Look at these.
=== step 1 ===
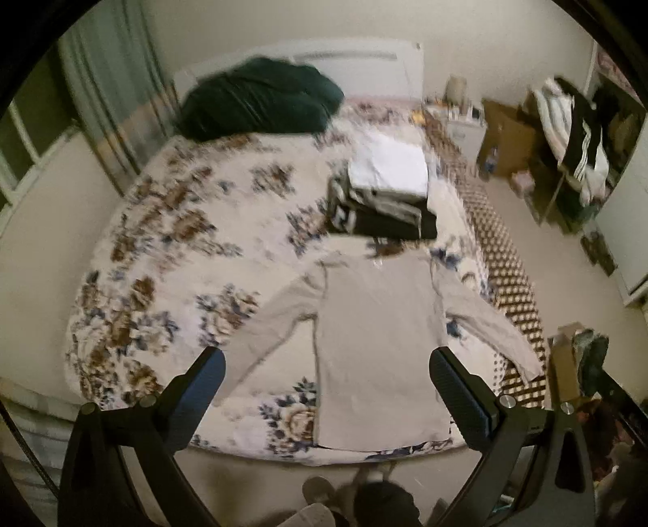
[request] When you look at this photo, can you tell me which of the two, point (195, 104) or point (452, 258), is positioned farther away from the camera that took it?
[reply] point (195, 104)
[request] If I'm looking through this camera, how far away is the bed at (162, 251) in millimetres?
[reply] 840mm
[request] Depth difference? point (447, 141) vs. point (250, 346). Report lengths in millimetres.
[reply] 487mm
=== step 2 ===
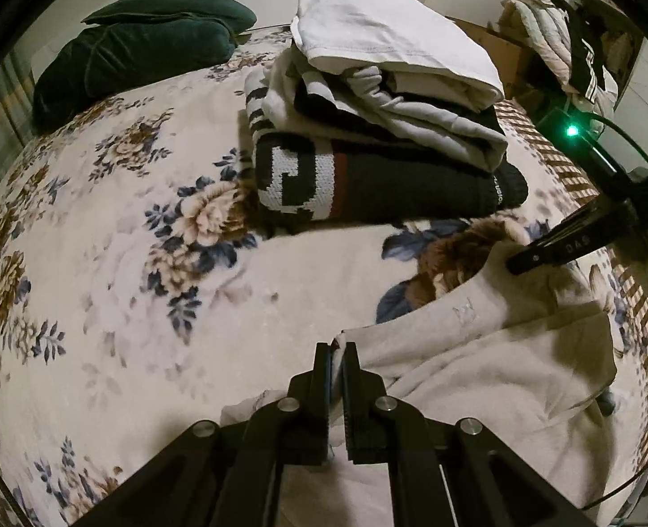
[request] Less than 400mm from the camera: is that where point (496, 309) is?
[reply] yes
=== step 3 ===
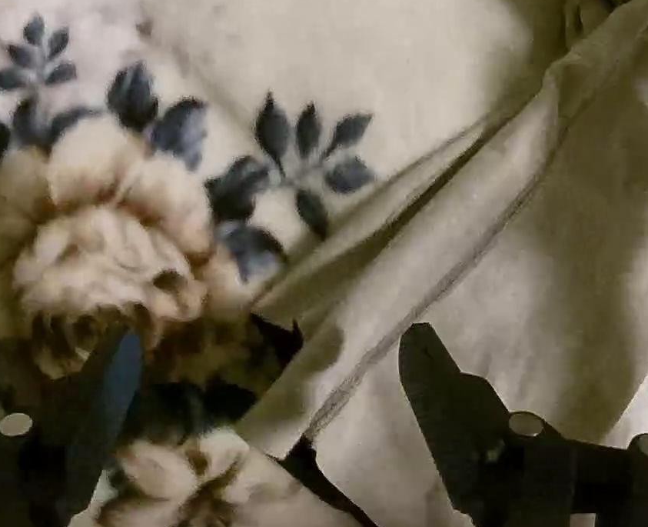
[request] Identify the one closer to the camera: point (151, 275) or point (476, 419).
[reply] point (476, 419)
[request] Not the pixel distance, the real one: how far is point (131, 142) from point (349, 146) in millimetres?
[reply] 80mm
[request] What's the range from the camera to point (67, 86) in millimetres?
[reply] 146mm
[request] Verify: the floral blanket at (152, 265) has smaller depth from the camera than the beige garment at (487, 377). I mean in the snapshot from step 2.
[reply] no
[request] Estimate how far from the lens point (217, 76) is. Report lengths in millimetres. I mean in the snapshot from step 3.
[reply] 162mm
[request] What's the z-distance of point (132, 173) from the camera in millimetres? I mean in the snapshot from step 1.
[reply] 1216mm
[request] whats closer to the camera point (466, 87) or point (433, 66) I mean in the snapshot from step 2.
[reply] point (433, 66)
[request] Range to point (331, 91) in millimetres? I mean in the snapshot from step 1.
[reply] 1199mm
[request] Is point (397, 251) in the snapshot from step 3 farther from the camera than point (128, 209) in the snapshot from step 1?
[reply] no
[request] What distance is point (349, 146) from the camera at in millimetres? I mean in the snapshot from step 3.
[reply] 170mm
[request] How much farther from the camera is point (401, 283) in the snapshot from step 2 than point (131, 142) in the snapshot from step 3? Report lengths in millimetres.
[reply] 59mm
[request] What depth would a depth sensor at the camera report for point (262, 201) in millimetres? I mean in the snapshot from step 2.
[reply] 213mm
